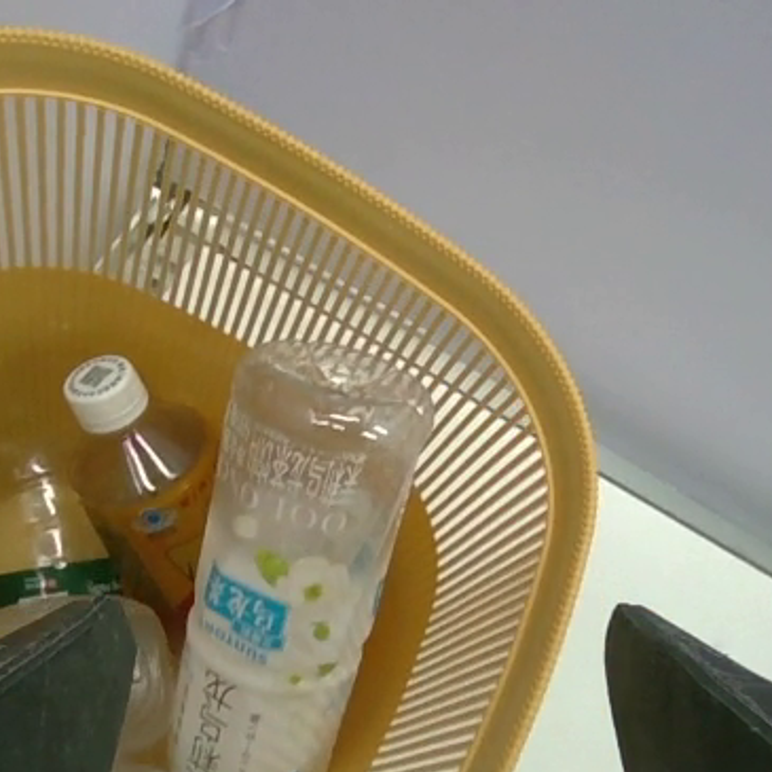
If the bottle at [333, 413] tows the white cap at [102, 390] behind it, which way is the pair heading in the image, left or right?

right

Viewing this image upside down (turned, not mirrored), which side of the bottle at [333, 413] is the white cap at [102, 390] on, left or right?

right

